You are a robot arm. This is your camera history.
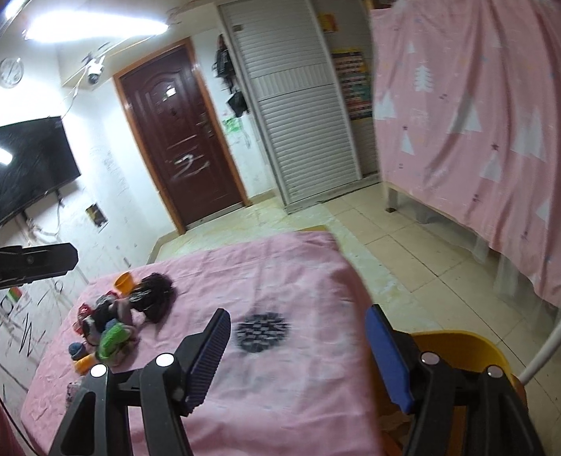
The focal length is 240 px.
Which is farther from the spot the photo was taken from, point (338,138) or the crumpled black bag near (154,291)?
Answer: point (338,138)
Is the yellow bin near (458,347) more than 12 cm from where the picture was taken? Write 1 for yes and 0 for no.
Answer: 1
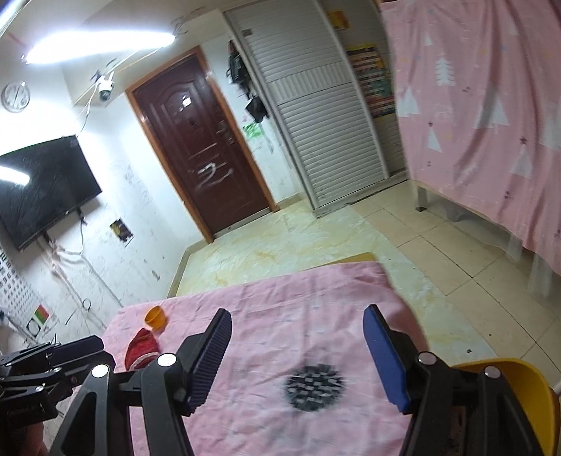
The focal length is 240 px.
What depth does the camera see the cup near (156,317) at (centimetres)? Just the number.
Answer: 34.7
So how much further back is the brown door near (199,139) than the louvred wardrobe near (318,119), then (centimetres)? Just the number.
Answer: 52.6
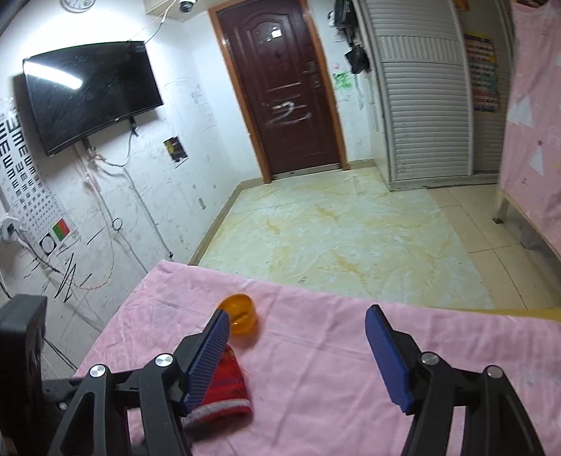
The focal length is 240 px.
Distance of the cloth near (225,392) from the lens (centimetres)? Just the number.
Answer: 15.5
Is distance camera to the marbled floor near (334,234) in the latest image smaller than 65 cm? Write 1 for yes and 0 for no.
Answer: 0
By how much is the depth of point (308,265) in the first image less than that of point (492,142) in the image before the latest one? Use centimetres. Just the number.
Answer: 45.8
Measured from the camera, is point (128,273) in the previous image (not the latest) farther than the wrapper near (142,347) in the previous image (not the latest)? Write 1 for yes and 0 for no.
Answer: 1
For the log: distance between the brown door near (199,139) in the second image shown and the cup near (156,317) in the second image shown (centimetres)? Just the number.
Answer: 233.5
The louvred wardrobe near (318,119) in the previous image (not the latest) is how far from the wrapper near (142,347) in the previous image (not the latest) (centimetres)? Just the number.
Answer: 189.9
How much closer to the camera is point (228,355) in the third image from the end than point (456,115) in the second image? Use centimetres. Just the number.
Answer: 68.9
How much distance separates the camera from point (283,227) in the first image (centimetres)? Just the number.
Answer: 203.2
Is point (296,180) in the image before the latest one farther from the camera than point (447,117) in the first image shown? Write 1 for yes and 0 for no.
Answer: 1
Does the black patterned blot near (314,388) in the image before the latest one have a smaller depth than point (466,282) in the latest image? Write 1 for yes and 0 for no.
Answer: 1
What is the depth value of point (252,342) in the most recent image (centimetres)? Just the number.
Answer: 20.9
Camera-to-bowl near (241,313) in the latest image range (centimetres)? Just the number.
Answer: 22.5
